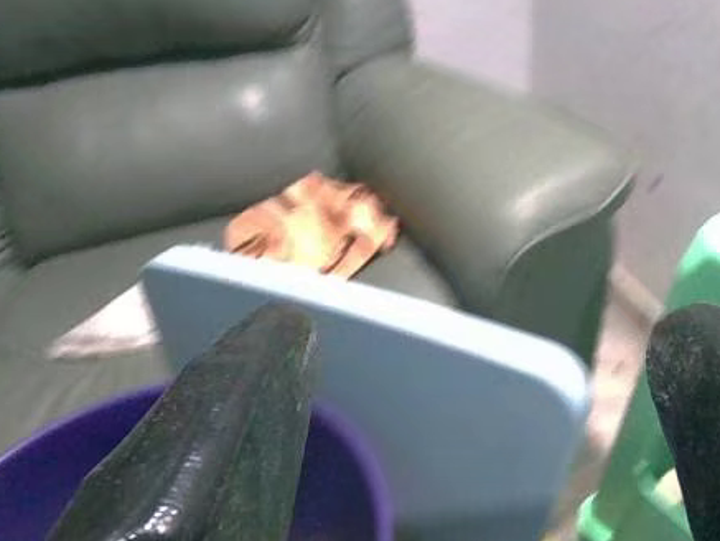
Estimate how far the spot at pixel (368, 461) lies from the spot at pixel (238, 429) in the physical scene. 354mm
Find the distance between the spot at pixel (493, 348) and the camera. 414mm
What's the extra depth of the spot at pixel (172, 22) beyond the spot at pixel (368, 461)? 621mm
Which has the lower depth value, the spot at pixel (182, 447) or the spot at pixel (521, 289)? the spot at pixel (182, 447)
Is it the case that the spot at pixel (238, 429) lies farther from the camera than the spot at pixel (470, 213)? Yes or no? no
